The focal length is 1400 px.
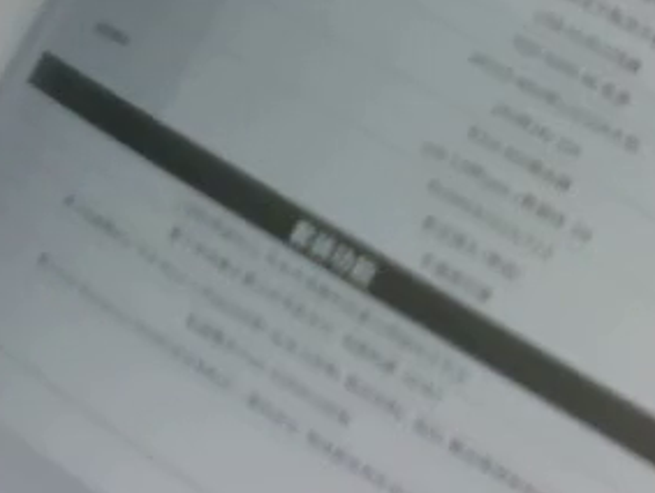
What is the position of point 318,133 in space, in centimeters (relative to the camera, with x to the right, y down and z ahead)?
(-0.2, -2.0, 24.3)

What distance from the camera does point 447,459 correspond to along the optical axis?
0.23 meters

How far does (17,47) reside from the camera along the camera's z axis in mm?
282

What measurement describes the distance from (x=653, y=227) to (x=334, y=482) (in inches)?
2.73

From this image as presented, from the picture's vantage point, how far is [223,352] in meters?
0.25

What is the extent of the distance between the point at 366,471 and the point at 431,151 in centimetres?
5.6

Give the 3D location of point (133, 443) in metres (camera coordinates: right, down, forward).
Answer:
(-0.035, 0.036, 0.256)

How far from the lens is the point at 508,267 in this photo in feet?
0.76

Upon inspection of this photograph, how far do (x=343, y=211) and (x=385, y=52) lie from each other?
2.8 centimetres

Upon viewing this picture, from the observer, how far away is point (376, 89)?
0.24 metres

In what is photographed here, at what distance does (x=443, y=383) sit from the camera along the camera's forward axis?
9.26 inches

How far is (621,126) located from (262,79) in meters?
0.06

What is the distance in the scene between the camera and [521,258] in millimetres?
232

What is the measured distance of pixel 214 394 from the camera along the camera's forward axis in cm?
24.9

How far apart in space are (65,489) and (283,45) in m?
0.10

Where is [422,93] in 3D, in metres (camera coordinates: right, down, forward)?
(0.016, -0.026, 0.237)

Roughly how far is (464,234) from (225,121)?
1.91 inches

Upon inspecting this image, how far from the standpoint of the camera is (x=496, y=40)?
234 mm
